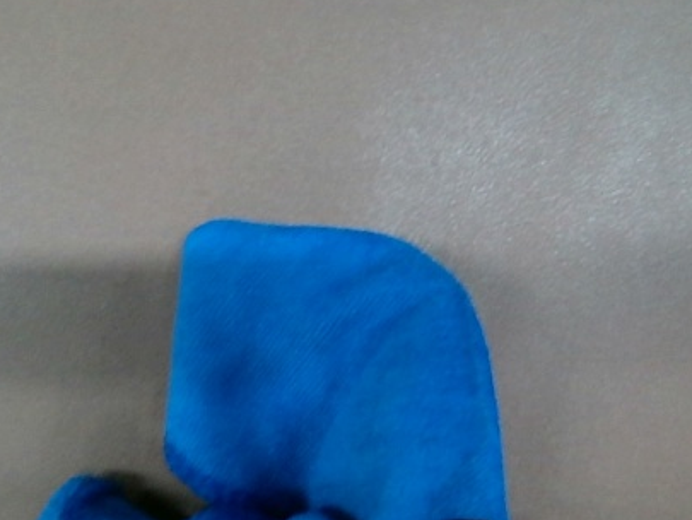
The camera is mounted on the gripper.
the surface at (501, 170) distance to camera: 15 centimetres
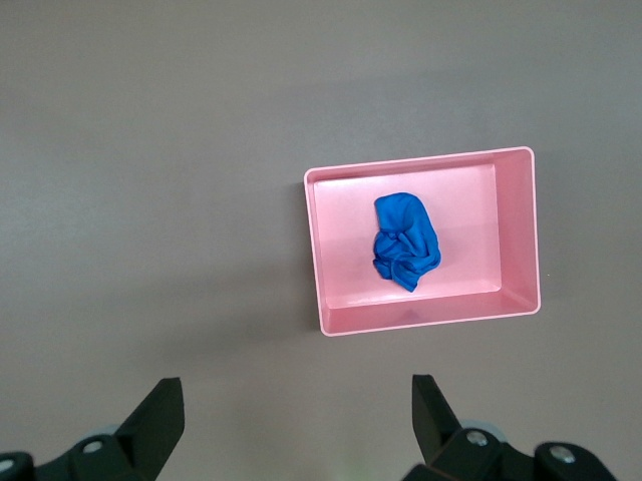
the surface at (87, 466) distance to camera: 10 centimetres
